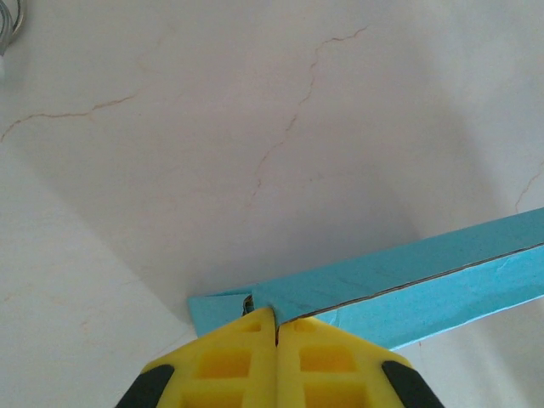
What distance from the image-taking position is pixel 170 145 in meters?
0.233

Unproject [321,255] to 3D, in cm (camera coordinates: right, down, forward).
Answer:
(3.8, 4.0, 25.9)

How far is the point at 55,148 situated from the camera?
0.207 metres

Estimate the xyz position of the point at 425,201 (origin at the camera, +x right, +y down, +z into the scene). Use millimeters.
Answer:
(141, -2, 307)

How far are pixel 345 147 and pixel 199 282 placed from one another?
0.536 ft

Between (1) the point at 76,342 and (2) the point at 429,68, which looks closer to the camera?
(1) the point at 76,342

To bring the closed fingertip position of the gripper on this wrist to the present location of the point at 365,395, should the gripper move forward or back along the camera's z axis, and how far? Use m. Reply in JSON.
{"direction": "back", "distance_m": 0.036}

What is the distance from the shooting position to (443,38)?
360 mm

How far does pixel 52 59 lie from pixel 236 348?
0.235 metres

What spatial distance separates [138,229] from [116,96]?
92mm

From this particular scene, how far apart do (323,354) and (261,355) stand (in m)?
0.014

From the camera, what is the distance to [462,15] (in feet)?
1.247

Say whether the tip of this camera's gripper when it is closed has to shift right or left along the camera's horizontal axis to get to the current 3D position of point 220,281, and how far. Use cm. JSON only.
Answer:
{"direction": "left", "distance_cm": 3.7}

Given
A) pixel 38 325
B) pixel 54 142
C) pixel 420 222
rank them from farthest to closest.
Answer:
pixel 420 222 → pixel 54 142 → pixel 38 325

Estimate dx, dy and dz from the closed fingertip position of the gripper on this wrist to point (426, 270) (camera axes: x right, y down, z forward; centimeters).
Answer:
(5.3, -1.1, 2.5)

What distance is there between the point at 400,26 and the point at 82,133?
0.315 meters

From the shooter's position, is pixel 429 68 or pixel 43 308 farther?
pixel 429 68

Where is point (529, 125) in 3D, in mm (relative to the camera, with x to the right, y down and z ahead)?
(300, -91, 386)

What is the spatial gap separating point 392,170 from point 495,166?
0.459ft

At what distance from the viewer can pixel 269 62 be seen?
27.6 centimetres

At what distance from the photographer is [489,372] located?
0.297 metres

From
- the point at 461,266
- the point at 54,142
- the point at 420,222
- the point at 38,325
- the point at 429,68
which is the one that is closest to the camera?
the point at 461,266

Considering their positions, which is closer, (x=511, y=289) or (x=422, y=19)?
(x=511, y=289)

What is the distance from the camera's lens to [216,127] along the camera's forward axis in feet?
0.813

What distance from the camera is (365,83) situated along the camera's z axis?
0.308m

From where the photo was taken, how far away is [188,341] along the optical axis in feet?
0.703

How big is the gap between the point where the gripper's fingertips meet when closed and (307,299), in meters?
0.012
